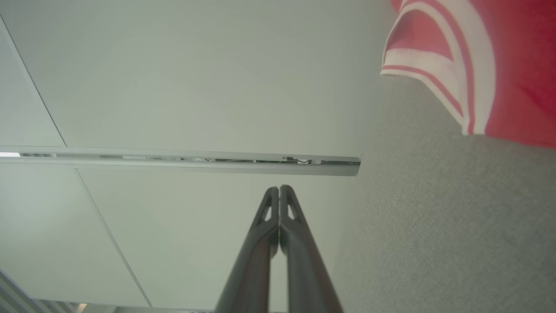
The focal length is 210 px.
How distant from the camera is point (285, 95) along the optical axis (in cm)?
60.0

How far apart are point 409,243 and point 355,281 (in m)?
0.234

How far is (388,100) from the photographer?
0.974 ft

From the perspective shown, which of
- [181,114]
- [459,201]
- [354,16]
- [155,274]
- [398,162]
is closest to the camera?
[459,201]

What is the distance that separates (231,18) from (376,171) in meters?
0.474

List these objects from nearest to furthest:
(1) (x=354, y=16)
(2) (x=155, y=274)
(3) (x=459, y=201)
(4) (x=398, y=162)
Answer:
(3) (x=459, y=201) < (4) (x=398, y=162) < (1) (x=354, y=16) < (2) (x=155, y=274)

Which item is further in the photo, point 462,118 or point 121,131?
point 121,131

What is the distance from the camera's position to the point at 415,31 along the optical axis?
6.64 inches

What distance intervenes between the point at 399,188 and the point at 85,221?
1.068 m

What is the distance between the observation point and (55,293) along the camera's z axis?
1.056m

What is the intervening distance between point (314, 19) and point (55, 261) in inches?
56.06

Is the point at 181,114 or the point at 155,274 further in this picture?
the point at 155,274

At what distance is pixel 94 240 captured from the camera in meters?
0.851

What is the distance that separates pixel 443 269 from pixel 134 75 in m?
0.734

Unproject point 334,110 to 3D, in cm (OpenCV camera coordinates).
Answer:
(16.5, -13.0, 62.0)

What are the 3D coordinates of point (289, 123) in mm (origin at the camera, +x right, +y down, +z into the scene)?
(37, -96, 644)

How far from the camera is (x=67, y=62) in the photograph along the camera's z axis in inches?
22.06

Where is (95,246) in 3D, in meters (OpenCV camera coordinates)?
(-0.754, 0.376, 0.868)

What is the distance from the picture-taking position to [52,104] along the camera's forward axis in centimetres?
62.1

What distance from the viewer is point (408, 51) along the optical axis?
17.8cm

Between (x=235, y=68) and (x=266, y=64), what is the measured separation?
0.082m

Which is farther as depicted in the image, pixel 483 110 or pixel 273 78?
pixel 273 78

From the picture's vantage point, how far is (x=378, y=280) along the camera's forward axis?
29.1cm
